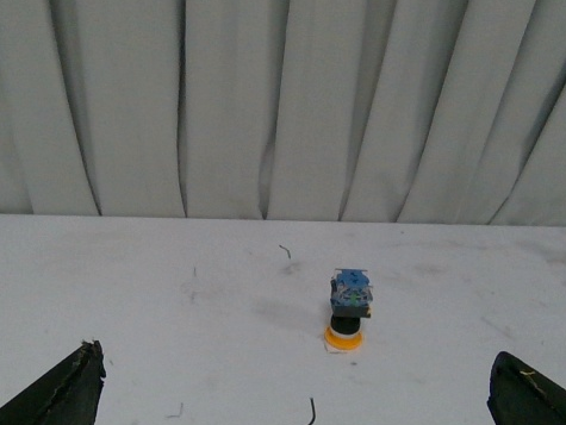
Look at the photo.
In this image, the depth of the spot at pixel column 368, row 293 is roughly 44 cm.
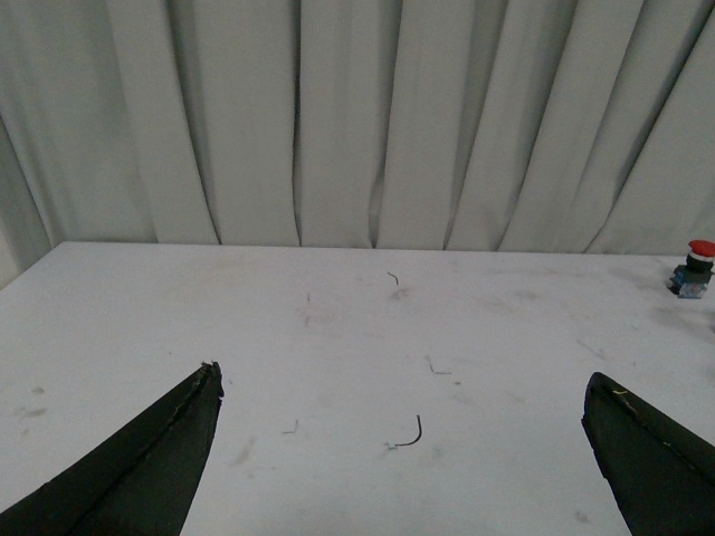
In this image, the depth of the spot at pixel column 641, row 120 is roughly 57 cm.
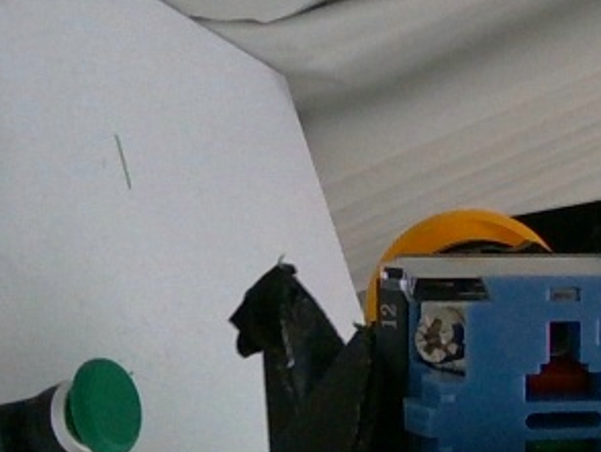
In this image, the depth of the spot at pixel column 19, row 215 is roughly 45 cm.
